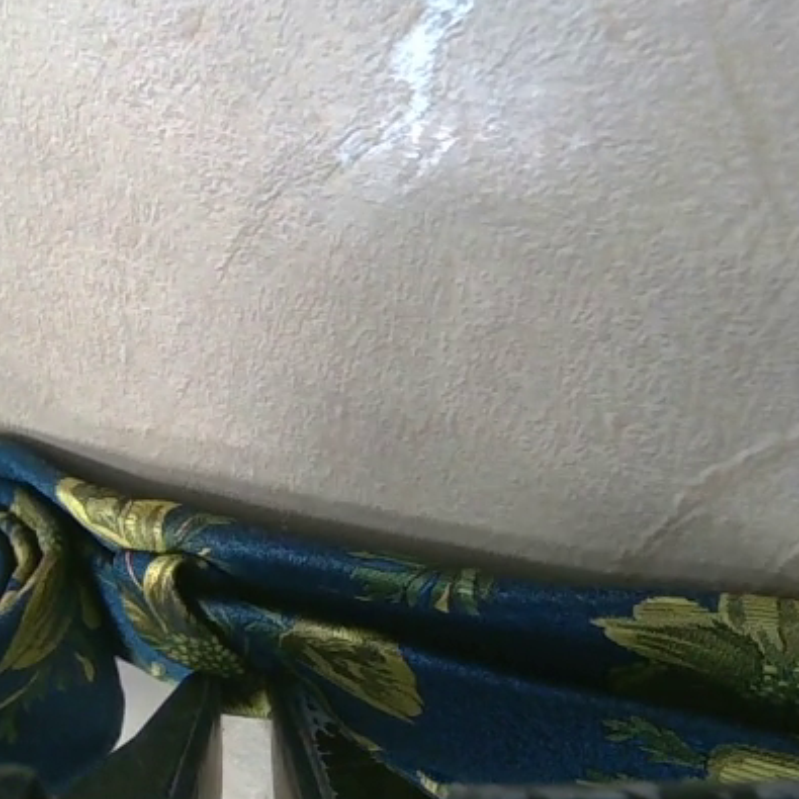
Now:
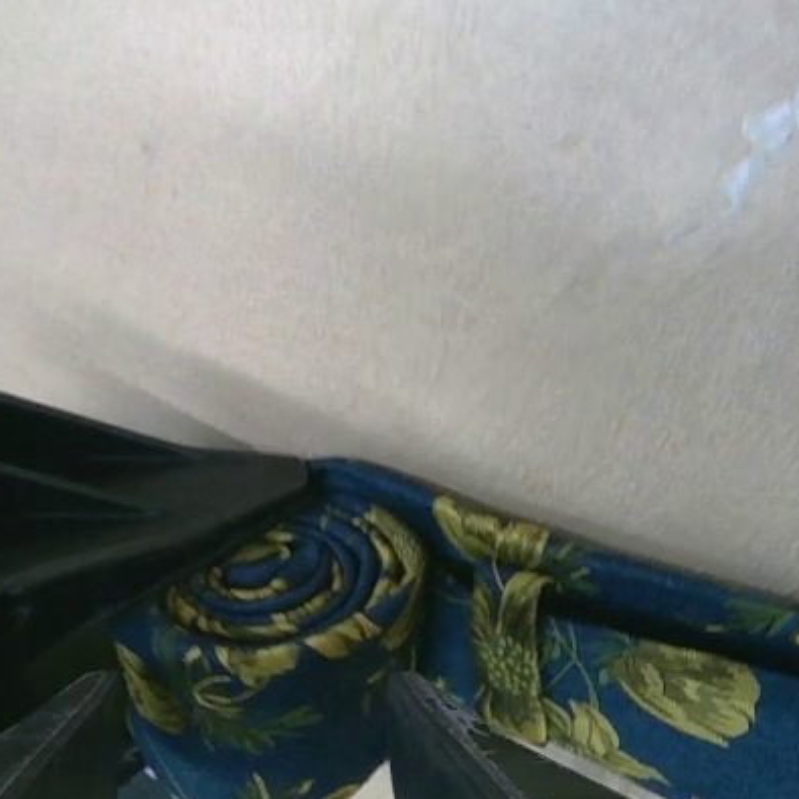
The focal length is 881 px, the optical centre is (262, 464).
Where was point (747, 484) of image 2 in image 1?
[507, 480]
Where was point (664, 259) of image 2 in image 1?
[346, 185]
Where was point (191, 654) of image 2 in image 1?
moved
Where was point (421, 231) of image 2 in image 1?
[54, 169]
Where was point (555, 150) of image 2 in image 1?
[175, 36]
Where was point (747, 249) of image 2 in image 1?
[446, 162]
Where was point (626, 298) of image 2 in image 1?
[312, 243]
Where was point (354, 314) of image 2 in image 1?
[17, 285]
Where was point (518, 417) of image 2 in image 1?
[230, 405]
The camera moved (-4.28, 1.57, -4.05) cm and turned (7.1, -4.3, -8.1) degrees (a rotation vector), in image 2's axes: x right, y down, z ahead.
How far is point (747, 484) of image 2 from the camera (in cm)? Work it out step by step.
Match in image 1: (507, 480)
Lens distortion: small
Corrected for the turn = (507, 480) rotated by (-7.1, 4.3, 8.1) degrees = (571, 632)
Parallax in x = 571 − 747 = -176 px
Pixels from centre = 571 − 262 = 309 px
Depth = (focal length × move right − pixels from centre × move ahead) ÷ parallax = (881 × (-4.28) − 309 × (-4.05)) ÷ (-176) = (-3770.68 − (-1251.45)) ÷ (-176) = -2519.23 ÷ (-176) = 14.3 cm
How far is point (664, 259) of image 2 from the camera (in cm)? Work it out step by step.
Match in image 1: (346, 185)
Lens distortion: small
Corrected for the turn = (346, 185) rotated by (-7.1, 4.3, 8.1) degrees = (440, 317)
Parallax in x = 440 − 664 = -224 px
Pixels from centre = 440 − 262 = 178 px
Depth = (focal length × move right − pixels from centre × move ahead) ÷ parallax = (881 × (-4.28) − 178 × (-4.05)) ÷ (-224) = (-3770.68 − (-720.9)) ÷ (-224) = -3049.78 ÷ (-224) = 13.6 cm
